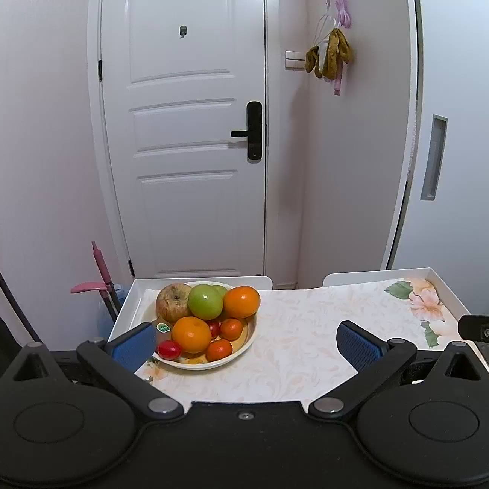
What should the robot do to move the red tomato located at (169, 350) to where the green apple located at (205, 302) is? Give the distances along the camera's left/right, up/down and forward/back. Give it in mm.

right: 43, up: 60, forward: 49

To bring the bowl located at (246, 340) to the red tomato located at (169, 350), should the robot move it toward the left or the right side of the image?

left

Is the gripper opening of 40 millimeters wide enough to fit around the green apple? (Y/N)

N

